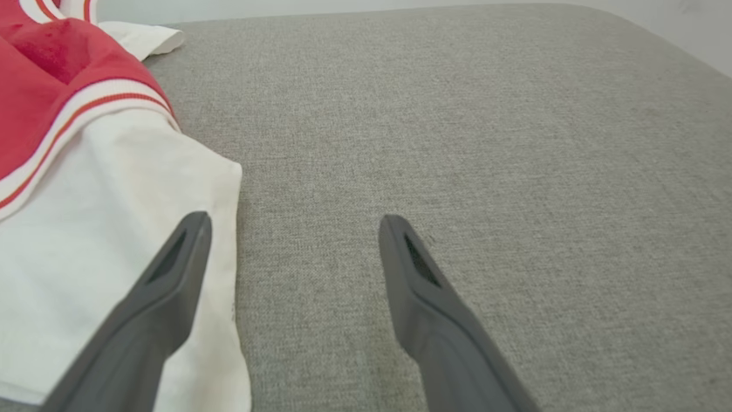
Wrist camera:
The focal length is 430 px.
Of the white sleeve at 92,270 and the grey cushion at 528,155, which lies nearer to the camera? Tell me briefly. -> That would be the white sleeve.
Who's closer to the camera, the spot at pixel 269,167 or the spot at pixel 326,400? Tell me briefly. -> The spot at pixel 326,400 sits closer.
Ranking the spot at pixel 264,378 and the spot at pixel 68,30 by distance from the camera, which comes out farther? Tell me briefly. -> My answer is the spot at pixel 68,30.
